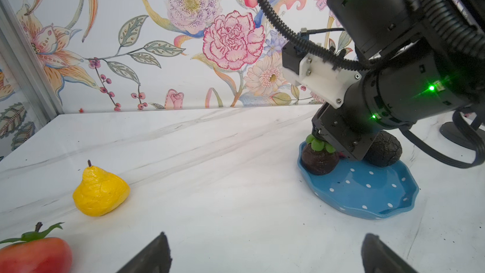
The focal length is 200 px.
How far sideways must you move the gripper to be aligned with the avocado at (384, 148)?
(A) left by 0.20 m
(B) right by 0.20 m
=> B
How far past the fingertips, in the pointing direction, is the avocado at (384, 148)?
(A) 0.34 m
(B) 0.22 m
=> B
